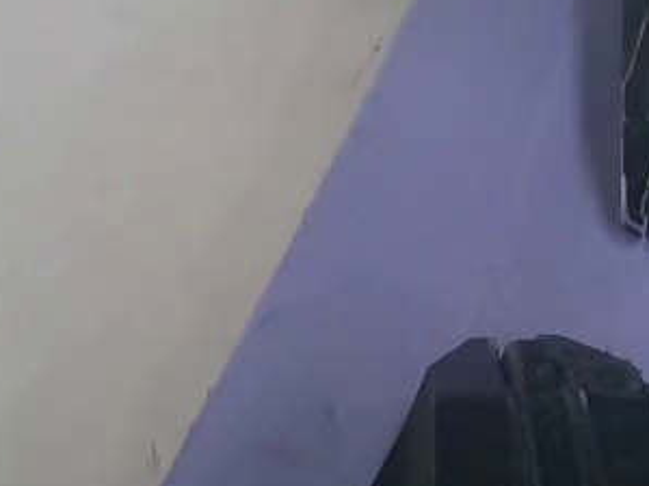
the paper at 409,316 distance from lens = 3.8 inches
pixel 433,150 distance from lens = 4.2 inches
pixel 174,238 distance from lens = 4.6 inches
pixel 455,150 distance from lens = 4.3 inches
pixel 27,249 distance from lens = 4.6 inches
pixel 494,109 distance from lens = 4.7 inches
pixel 1,128 observed depth = 5.2 inches
